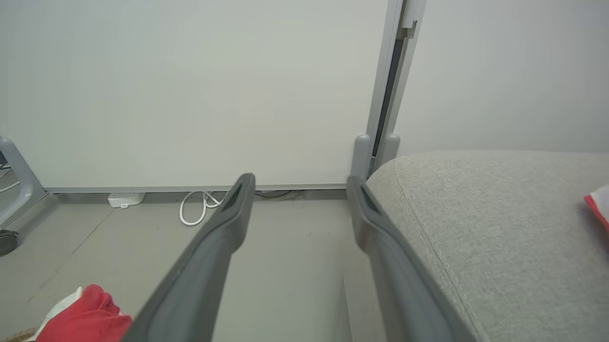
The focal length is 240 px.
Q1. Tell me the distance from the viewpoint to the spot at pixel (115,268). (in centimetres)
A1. It's 53.9 centimetres away.

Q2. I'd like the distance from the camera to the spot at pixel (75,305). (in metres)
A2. 0.226 metres from the camera.

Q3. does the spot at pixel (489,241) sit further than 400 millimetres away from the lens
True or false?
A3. False

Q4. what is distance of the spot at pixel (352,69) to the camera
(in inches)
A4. The camera is 20.5 inches from the spot at pixel (352,69).

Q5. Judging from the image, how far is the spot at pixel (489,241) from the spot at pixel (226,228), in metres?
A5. I get 0.211 metres.

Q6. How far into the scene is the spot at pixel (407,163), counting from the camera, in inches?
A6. Approximately 12.5 inches.

